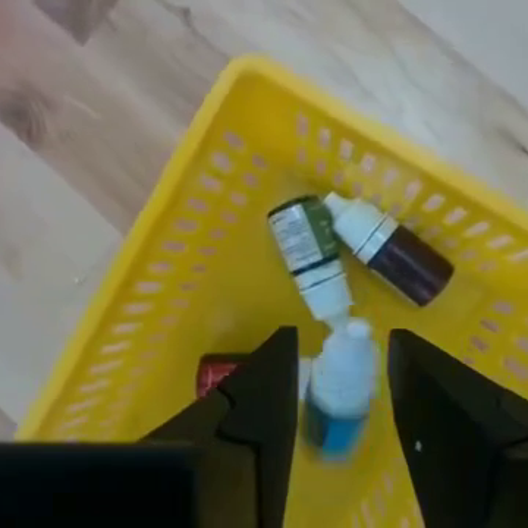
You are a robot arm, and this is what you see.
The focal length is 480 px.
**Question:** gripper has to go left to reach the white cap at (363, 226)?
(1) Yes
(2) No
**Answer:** 2

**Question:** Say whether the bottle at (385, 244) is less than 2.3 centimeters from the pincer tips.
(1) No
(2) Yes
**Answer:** 1

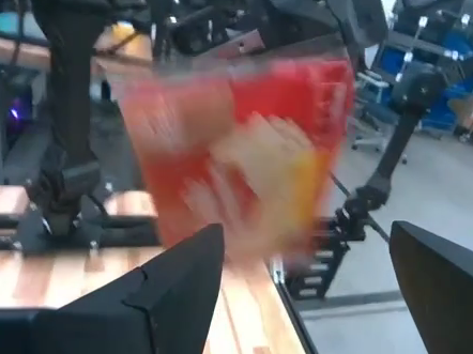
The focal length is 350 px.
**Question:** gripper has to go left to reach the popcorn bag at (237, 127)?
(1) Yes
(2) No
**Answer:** 1

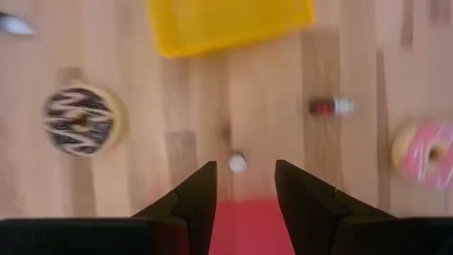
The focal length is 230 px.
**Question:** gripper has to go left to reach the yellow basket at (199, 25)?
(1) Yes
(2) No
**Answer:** 1

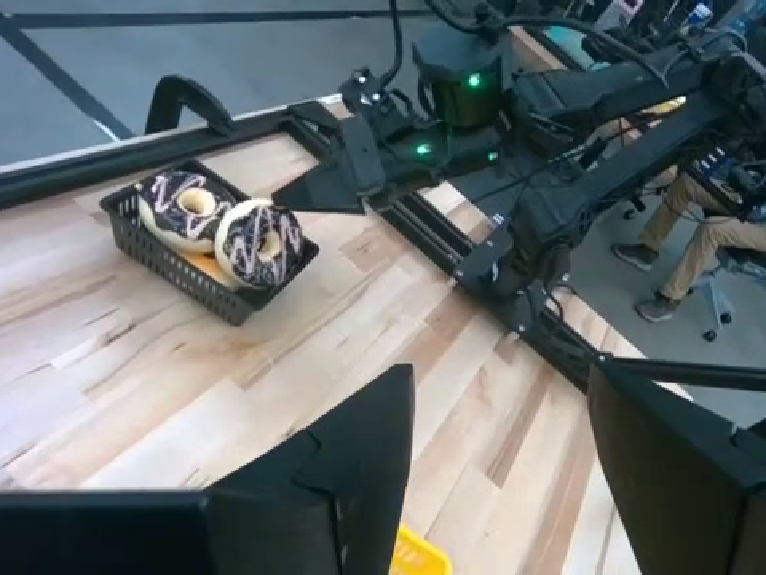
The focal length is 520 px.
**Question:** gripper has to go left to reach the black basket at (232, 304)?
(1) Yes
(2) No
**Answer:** 1

